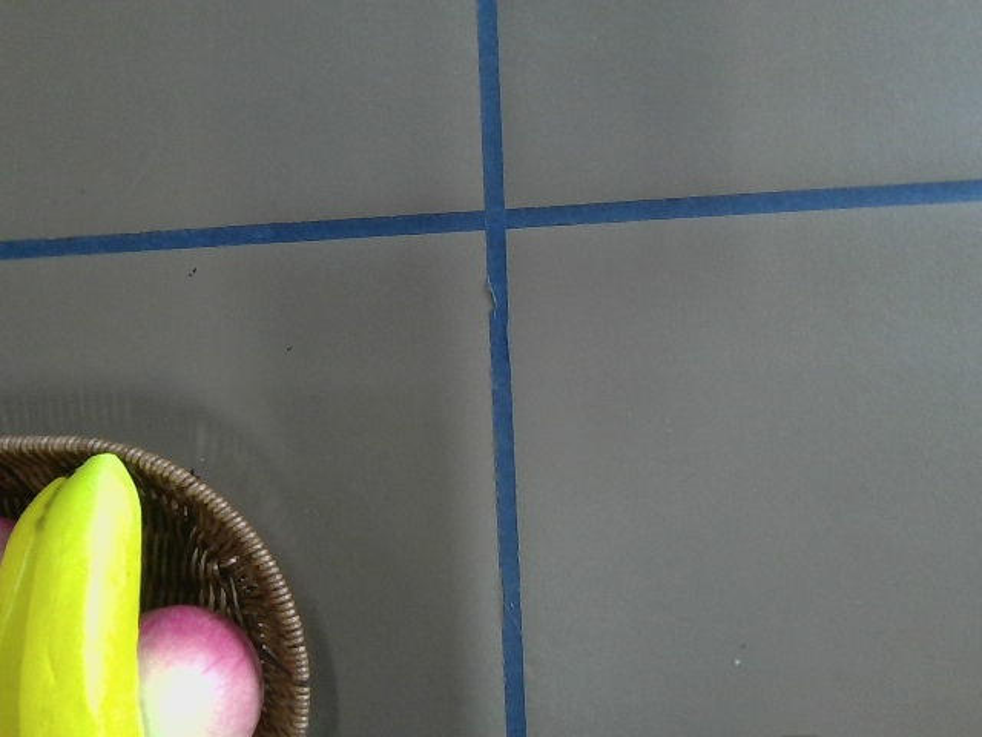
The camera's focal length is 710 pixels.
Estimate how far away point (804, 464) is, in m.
0.350
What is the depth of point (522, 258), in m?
0.358
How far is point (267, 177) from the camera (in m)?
0.367
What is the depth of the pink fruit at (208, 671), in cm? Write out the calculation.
True size ~ 5.3 cm
Opposite edges: (140, 671), (260, 671)
Apparent size = 260 - 140 = 120 px
Distance = focal length * true size / apparent size = 710 * 5.3 / 120 = 31.4 cm
